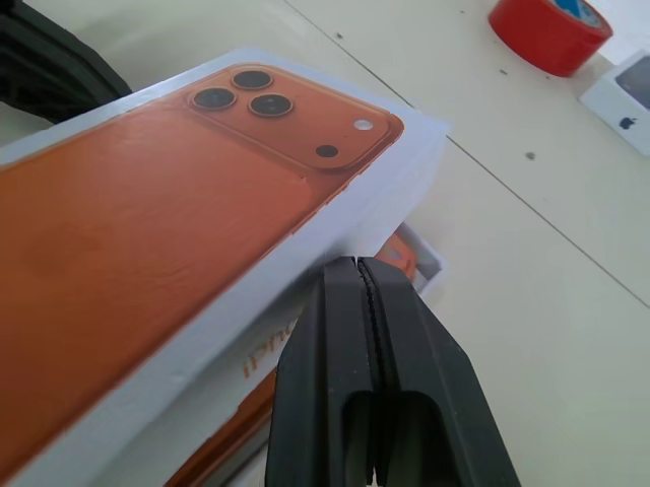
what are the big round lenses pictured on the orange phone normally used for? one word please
photography
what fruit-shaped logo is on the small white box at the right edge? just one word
apple
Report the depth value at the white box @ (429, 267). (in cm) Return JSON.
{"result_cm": 18.0}
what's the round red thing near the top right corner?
it's a roll of red tape.
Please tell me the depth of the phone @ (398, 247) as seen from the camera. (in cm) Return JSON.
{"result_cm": 16.8}
